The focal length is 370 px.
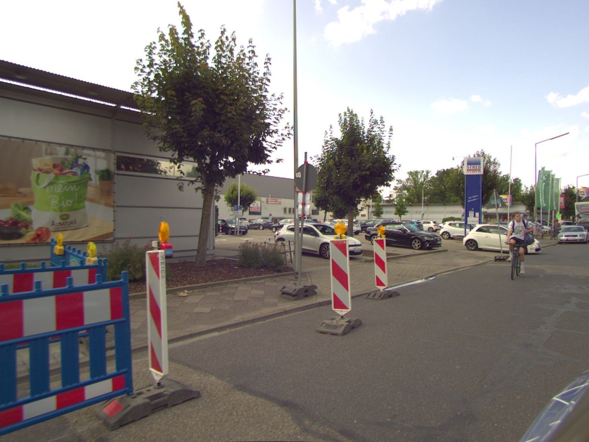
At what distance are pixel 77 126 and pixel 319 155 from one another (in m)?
11.8

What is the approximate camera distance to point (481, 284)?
939 cm

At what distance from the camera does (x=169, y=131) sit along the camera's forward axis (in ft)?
29.7

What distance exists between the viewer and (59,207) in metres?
10.1

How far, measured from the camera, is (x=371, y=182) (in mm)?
17526

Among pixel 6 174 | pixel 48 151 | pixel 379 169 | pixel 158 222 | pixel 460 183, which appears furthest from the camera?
pixel 460 183

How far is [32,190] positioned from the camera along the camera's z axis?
31.6 feet

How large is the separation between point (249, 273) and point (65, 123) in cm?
689

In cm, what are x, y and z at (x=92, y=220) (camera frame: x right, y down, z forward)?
(-619, -2, 1083)

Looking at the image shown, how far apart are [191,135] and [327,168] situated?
925 cm

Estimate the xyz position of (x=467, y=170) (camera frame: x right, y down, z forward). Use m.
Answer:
(12.51, -3.52, 27.40)

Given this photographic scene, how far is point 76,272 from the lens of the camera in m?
4.43

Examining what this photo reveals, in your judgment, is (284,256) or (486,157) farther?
(486,157)

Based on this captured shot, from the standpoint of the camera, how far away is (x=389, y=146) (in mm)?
17167

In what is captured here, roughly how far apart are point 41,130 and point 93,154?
1.45 metres

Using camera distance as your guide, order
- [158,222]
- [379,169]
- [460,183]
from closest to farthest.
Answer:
[158,222]
[379,169]
[460,183]

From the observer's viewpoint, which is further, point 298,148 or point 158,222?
point 158,222

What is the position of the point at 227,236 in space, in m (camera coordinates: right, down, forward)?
(-5.31, 1.17, 28.62)

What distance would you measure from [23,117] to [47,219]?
108 inches

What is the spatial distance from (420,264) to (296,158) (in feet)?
21.3

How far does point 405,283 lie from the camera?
1032 cm

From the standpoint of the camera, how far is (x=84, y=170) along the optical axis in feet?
34.8
